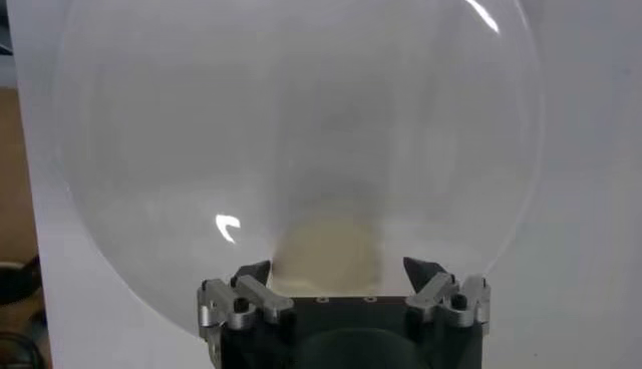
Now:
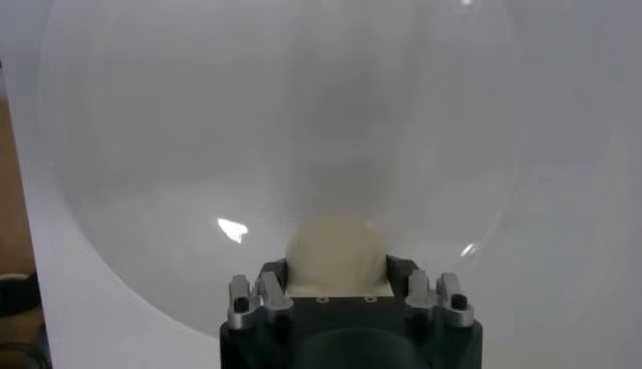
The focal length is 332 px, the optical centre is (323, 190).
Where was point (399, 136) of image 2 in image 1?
[409, 150]
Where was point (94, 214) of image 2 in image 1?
[102, 213]
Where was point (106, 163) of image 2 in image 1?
[116, 163]
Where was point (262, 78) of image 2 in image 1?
[276, 86]
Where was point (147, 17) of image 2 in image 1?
[166, 20]
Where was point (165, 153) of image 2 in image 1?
[175, 156]
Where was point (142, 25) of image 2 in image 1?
[160, 27]
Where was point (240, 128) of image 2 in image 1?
[251, 134]
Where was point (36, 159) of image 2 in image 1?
[46, 155]
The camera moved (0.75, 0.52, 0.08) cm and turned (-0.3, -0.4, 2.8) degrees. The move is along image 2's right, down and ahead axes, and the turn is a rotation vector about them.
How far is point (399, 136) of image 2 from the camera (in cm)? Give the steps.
In image 1: (409, 150)
Lens distortion: small
Corrected for the turn = (409, 150) rotated by (0.3, 0.4, -2.8) degrees = (409, 144)
Disparity in x = 409 - 399 = 10 px
Pixels from centre = 409 - 323 = 86 px
Depth = (focal length * move right - pixels from centre * move ahead) / disparity = (332 * 0.75 - 86 * 0.08) / 10 = (249 - 6.88) / 10 = 242.12 / 10 = 24.2 cm
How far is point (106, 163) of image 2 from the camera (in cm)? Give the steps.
In image 1: (116, 163)
Lens distortion: small
Corrected for the turn = (116, 163) rotated by (0.3, 0.4, -2.8) degrees = (118, 171)
Disparity in x = 118 - 106 = 12 px
Pixels from centre = 118 - 323 = -205 px
Depth = (focal length * move right - pixels from centre * move ahead) / disparity = (332 * 0.75 - (-205) * 0.08) / 12 = (249 - (-16.4)) / 12 = 265.4 / 12 = 22.1 cm
